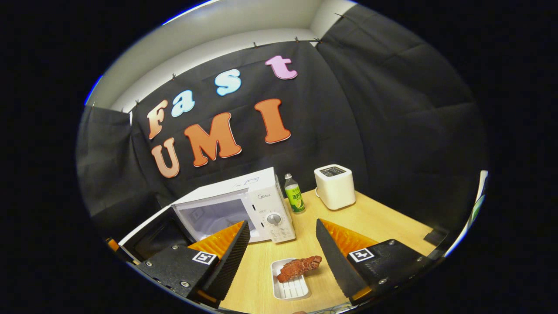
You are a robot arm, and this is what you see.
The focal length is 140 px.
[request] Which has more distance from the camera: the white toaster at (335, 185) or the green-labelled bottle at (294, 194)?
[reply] green-labelled bottle
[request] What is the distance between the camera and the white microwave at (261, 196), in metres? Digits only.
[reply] 0.356
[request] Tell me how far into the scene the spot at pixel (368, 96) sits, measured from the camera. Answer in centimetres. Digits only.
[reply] 64.7
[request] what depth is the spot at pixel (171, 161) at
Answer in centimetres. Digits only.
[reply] 80.4
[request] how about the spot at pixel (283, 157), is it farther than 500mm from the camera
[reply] Yes
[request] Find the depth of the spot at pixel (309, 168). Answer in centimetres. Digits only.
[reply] 83.0
